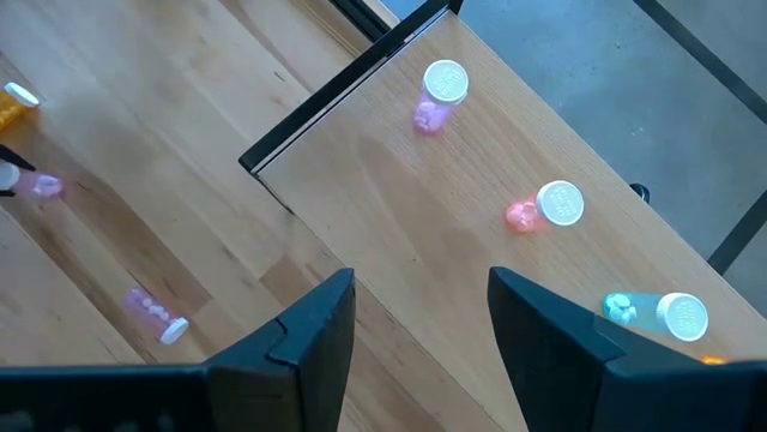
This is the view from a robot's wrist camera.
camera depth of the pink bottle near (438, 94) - 0.228 meters
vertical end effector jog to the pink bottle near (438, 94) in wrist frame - up: 0.043 meters
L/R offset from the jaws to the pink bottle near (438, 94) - right: 0.016 meters
